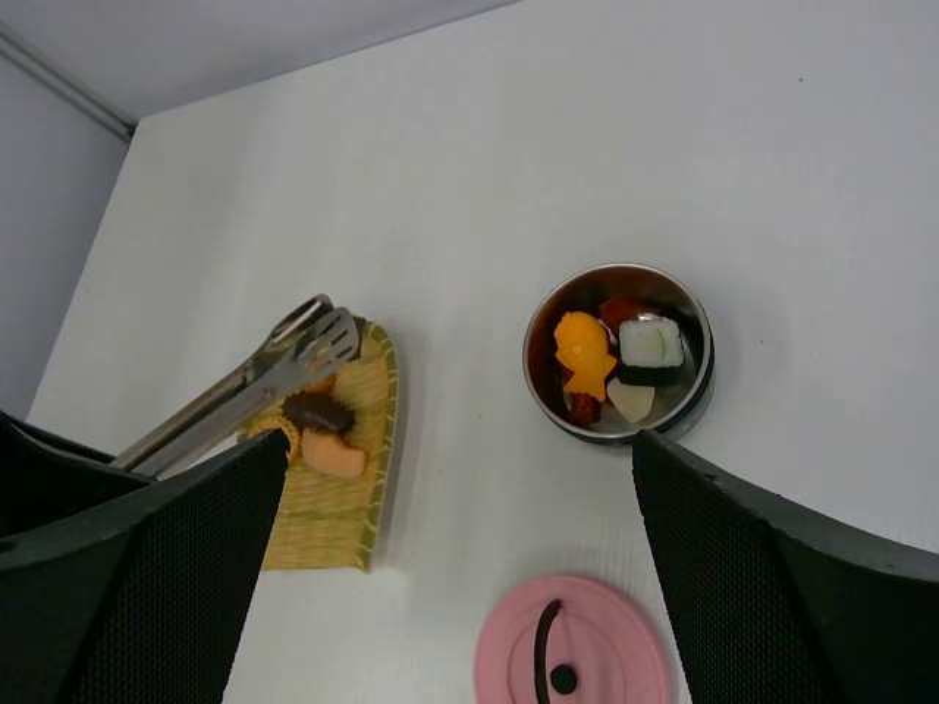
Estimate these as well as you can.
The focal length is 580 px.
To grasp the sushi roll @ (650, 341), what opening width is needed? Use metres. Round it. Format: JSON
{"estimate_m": 0.04}

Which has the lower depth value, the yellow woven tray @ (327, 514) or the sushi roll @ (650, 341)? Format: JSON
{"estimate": "sushi roll"}

